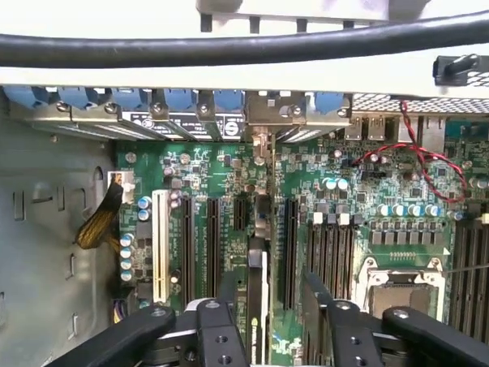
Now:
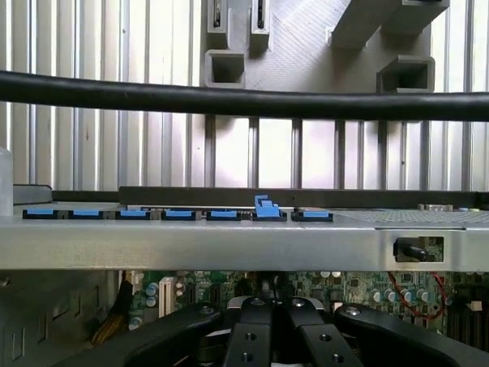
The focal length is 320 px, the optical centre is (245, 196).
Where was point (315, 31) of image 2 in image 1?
out of view
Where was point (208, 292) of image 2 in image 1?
[204, 207]
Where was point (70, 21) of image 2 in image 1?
out of view
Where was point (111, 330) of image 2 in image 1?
[99, 226]
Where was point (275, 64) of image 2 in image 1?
out of view
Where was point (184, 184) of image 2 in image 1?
hidden
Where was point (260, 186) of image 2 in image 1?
hidden
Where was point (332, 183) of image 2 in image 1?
hidden
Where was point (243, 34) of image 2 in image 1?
out of view
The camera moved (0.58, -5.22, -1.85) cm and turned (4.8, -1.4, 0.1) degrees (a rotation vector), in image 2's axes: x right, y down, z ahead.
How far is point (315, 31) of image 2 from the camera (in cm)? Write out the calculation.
In image 1: out of view, so can't triangulate
Estimated depth: about 28.4 cm
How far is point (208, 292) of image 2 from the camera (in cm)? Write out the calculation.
In image 1: (204, 207)
Lens distortion: small
Corrected for the turn = (204, 207) rotated by (-4.8, 1.4, -0.1) degrees = (212, 234)
Parallax in y = 234 - 292 = -58 px
Pixels from centre = 234 - 196 = 38 px
Depth = (focal length * move down - pixels from centre * move ahead) / parallax = (320 * (-5.22) - 38 * (-1.85)) / (-58) = (-1670.4 - (-70.3)) / (-58) = -1600.1 / (-58) = 27.6 cm
